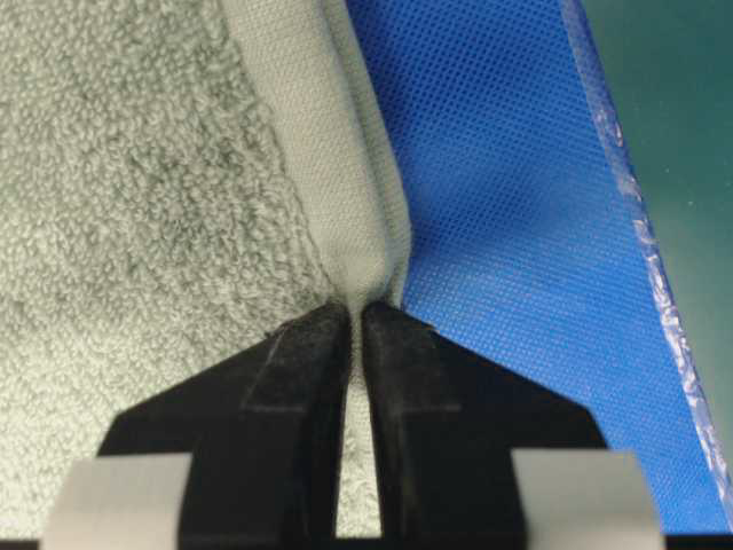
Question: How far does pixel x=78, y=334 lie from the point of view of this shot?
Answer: The estimated depth of pixel x=78, y=334 from the camera is 165mm.

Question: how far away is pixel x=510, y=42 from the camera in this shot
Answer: Pixel x=510, y=42 is at a depth of 142mm.

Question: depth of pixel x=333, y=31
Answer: The depth of pixel x=333, y=31 is 156mm.

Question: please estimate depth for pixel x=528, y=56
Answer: Along the camera's viewing axis, pixel x=528, y=56 is 143mm out.

